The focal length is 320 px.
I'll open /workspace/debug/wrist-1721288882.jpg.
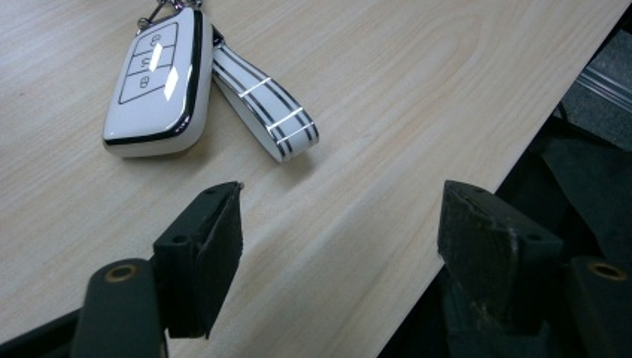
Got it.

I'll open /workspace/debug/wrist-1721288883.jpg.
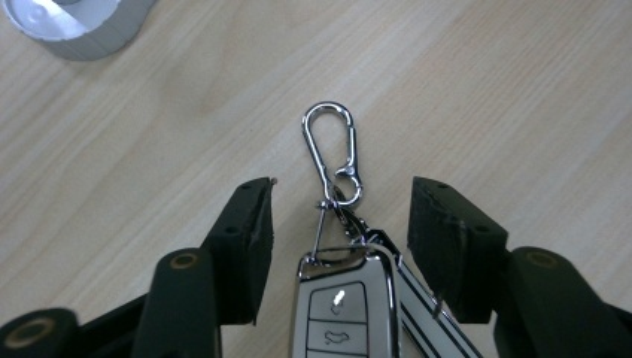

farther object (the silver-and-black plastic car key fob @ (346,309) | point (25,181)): Point (25,181)
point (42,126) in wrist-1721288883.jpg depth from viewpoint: 14.6 centimetres
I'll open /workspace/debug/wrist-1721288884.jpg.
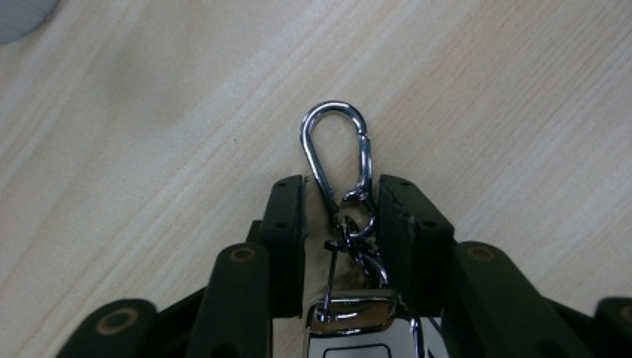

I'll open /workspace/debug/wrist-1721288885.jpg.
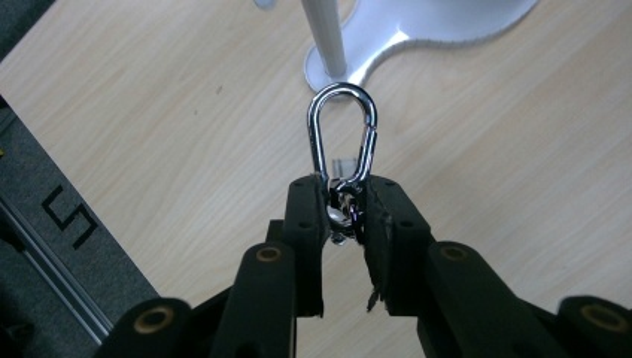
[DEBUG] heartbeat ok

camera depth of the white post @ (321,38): 21.6 centimetres
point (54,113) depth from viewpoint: 35.0 centimetres
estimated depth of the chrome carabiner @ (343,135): 30.5 centimetres
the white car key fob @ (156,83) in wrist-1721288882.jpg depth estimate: 12.5 centimetres
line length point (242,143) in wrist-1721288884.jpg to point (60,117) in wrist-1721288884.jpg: 6.3 centimetres
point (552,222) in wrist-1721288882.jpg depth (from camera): 23.5 centimetres
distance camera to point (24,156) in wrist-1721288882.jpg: 13.1 centimetres
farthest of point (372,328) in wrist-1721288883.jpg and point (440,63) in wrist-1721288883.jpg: Point (440,63) in wrist-1721288883.jpg
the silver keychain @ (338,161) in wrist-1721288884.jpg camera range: 11.0 centimetres
